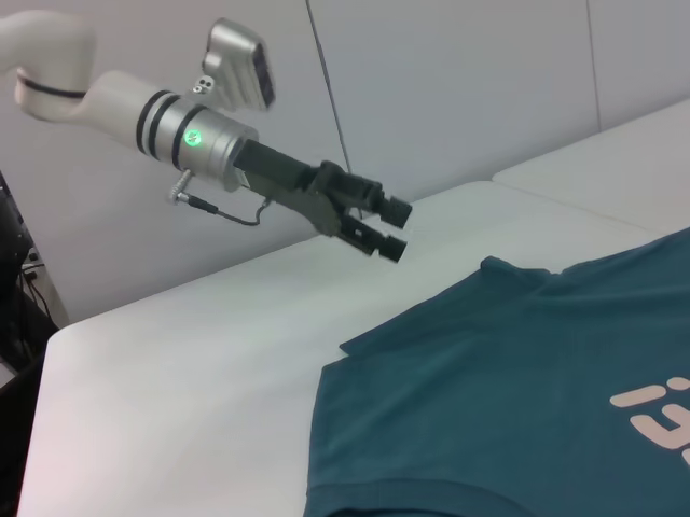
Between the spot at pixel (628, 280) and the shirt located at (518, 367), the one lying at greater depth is the spot at pixel (628, 280).
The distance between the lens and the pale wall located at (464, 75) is 941 millimetres.
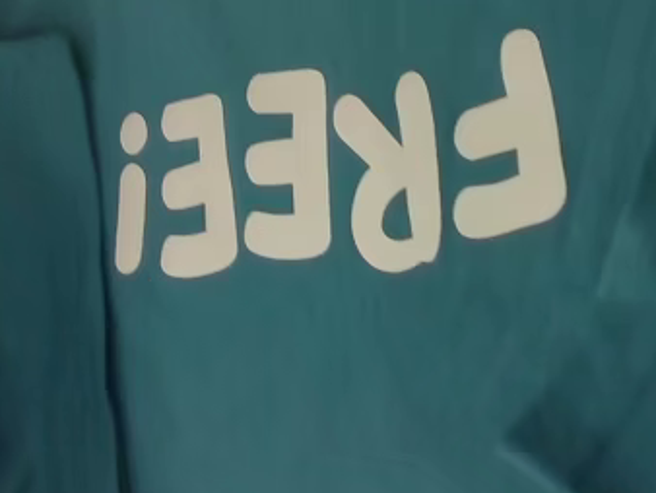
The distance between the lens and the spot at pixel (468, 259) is 291 millimetres.
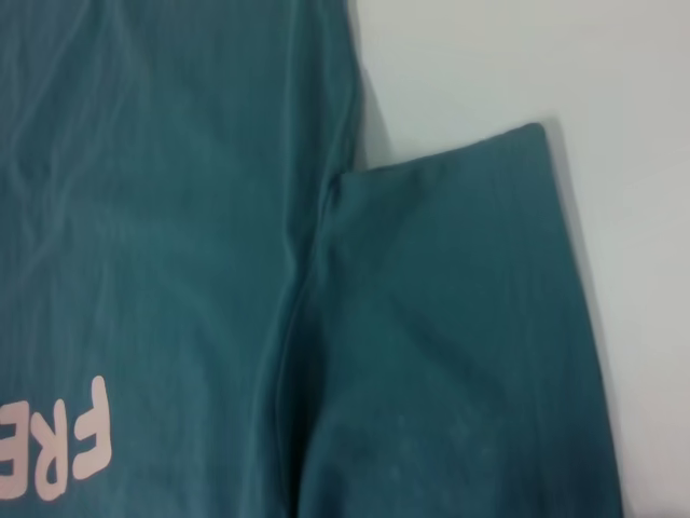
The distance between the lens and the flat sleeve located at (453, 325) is 227 millimetres.
